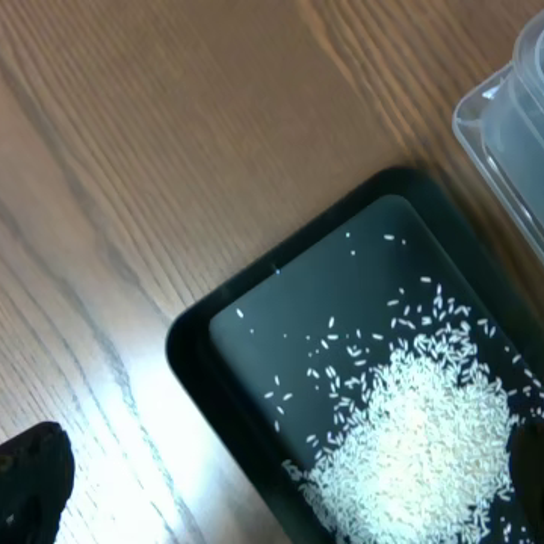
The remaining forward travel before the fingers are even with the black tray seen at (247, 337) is twenty centimetres.
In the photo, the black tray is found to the left of the gripper.
